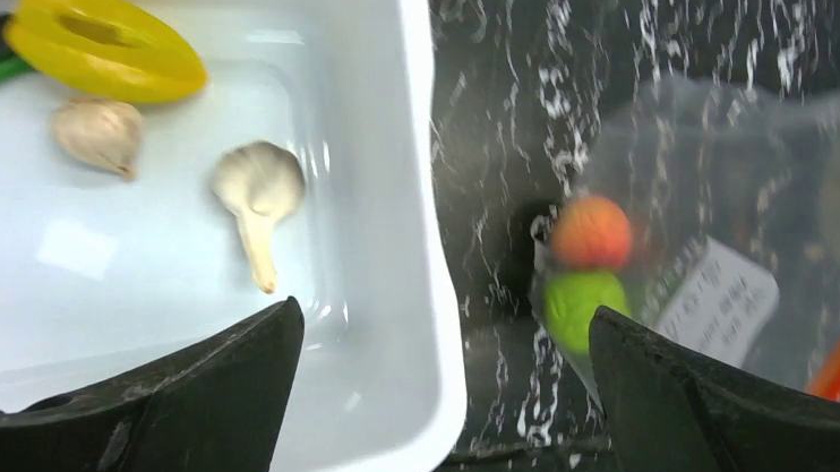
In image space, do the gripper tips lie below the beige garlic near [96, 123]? Yes.
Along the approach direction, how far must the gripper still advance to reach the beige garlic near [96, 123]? 15.6 cm.
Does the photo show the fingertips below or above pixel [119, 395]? The fingertips appear above pixel [119, 395] in the photo.
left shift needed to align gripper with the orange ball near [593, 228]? No
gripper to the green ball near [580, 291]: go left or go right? The answer is right.
